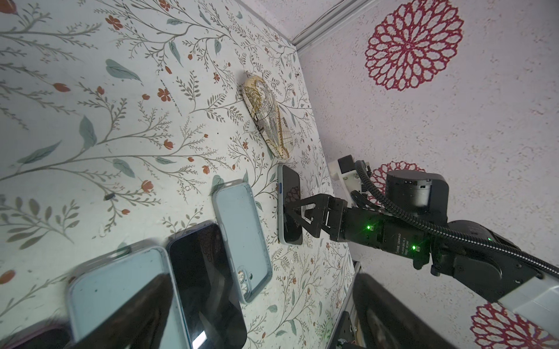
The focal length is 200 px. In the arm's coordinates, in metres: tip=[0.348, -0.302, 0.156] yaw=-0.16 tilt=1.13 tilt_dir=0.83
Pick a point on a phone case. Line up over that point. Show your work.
Phone case: pixel (231, 199)
Where the gripper would land: (147, 271)
Offset right in the picture ~ 0.093 m
Offset up in the picture ~ 0.083 m
Picture right, in the arm's axes = (cos(yaw), sin(yaw)) = (cos(-0.16), sin(-0.16)) = (0.987, -0.159)
Picture up, in the arm's axes = (-sin(yaw), cos(yaw)) = (0.159, 0.987)
Move = offset right * picture right + offset up * picture up = 0.093 * (0.987, -0.159) + 0.083 * (0.159, 0.987) = (0.105, 0.067) m
Goal = tip + move = (0.348, -0.302) + (0.105, 0.067) = (0.453, -0.235) m
Length of the move = sqrt(0.105**2 + 0.067**2) = 0.125 m
Lined up before the move (within 0.02 m)? 0.125 >= 0.02, so no
